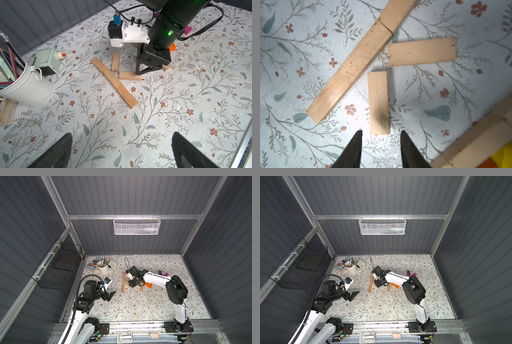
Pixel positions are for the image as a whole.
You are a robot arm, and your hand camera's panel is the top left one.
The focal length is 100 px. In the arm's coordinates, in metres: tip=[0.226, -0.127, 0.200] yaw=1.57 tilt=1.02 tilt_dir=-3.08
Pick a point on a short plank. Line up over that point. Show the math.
Short plank: at (129, 75)
Where the gripper would land: (128, 142)
Gap right in the picture ~ 0.013 m
Gap up in the picture ~ 0.180 m
Picture right, in the arm's axes = (cos(yaw), sin(yaw)) = (cos(1.57), sin(1.57)) = (0.001, 1.000)
Picture up, in the arm's axes = (-sin(yaw), cos(yaw)) = (-1.000, 0.001)
Move = gap right * picture right + gap up * picture up = 0.013 * (0.001, 1.000) + 0.180 * (-1.000, 0.001) = (-0.180, 0.013) m
Goal = tip + move = (0.226, -0.127) + (-0.180, 0.013) = (0.046, -0.114) m
Length of the move = sqrt((-0.180)**2 + 0.013**2) = 0.180 m
Lined up to begin with (within 0.02 m)? 0.180 >= 0.02, so no
